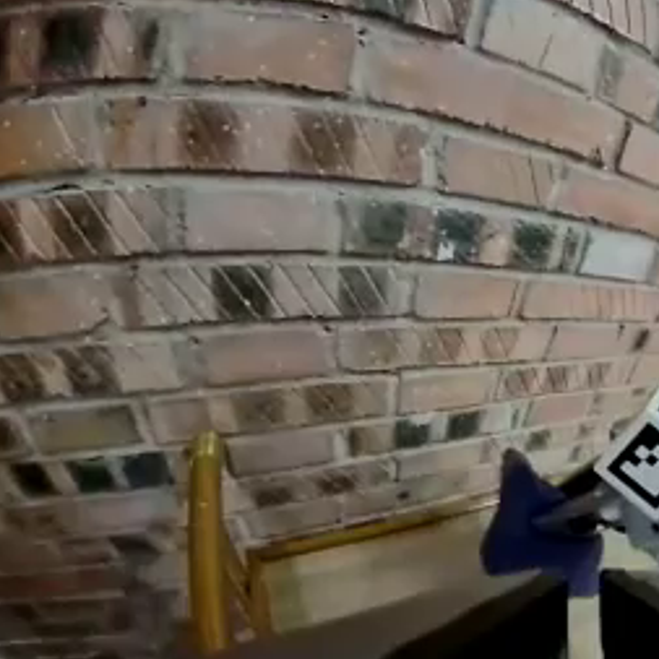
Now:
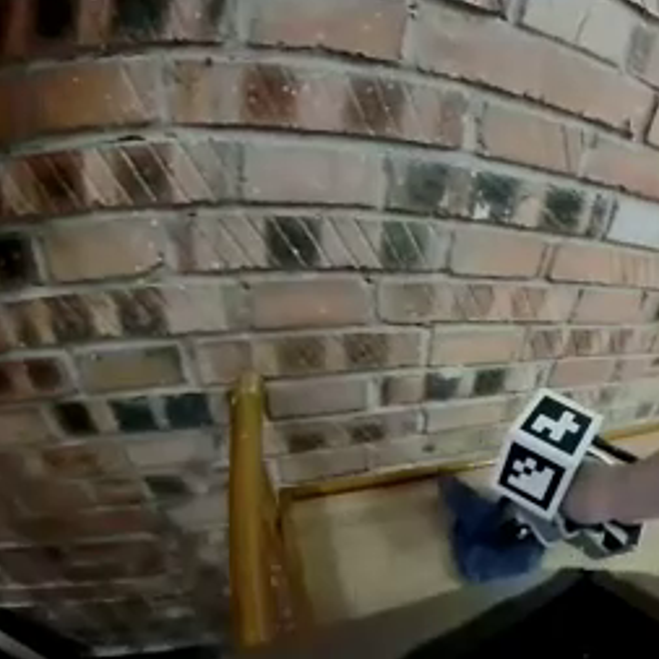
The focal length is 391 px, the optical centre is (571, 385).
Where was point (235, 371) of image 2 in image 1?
[192, 429]
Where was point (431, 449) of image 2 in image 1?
[405, 496]
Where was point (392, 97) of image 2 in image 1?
[342, 133]
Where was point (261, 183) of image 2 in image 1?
[205, 232]
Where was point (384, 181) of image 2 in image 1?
[337, 223]
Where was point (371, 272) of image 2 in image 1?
[329, 320]
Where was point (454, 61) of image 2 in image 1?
[409, 91]
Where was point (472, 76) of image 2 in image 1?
[429, 107]
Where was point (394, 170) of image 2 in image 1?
[348, 212]
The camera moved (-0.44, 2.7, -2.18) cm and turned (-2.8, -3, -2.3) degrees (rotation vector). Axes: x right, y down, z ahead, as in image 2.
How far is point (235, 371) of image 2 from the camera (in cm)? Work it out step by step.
Match in image 1: (192, 429)
Lens distortion: too large to triangulate
Depth by eye ≈ 32.5 cm
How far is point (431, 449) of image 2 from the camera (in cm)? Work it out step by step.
Match in image 1: (405, 496)
Lens distortion: too large to triangulate
Depth by eye ≈ 55.3 cm
